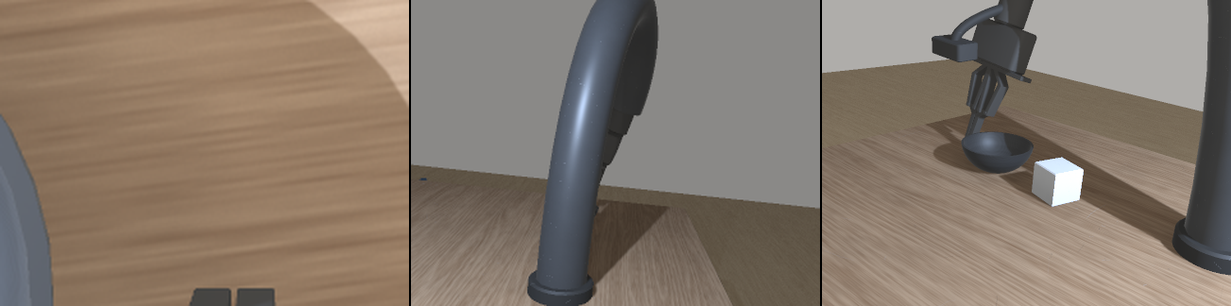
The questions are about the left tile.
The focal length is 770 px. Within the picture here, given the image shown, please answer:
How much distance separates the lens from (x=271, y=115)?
0.465 feet

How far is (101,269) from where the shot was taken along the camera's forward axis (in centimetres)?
14.4

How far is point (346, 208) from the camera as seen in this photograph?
0.466ft

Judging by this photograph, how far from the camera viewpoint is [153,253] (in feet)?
0.471

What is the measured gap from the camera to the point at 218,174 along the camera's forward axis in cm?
14.3

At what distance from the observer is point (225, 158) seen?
5.61 inches
